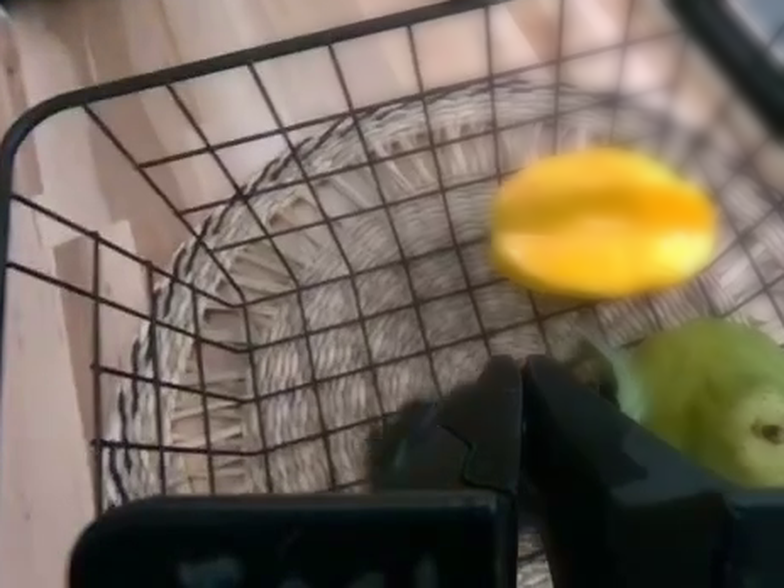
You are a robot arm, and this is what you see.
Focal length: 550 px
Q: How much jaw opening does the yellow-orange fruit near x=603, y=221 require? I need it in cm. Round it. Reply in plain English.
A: It's about 7 cm across.
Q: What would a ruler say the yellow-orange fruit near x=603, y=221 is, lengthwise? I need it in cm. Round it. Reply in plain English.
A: Around 10 cm, longest side.
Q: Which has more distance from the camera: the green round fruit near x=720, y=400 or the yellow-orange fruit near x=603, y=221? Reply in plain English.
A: The more distant is the yellow-orange fruit.
